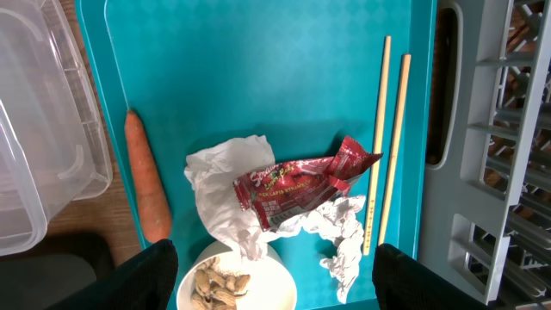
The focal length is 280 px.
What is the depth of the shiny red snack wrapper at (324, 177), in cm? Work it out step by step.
Real size ≈ 13.4 cm
Opposite edges: (242, 208), (381, 157)
Size in the image = √((381 - 242)² + (208 - 157)²) = 148 px
Distance = focal length × real size / size in the image = 280 × 13.4 / 148 = 25.4 cm
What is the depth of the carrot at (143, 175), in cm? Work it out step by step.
Real size ≈ 2.2 cm
Opposite edges: (133, 178), (157, 173)
Size in the image = √((157 - 133)² + (178 - 173)²) = 25 px
Distance = focal length × real size / size in the image = 280 × 2.2 / 25 = 24.6 cm
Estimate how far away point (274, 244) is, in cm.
31.7
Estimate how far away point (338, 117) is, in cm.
27.9
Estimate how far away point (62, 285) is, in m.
0.263
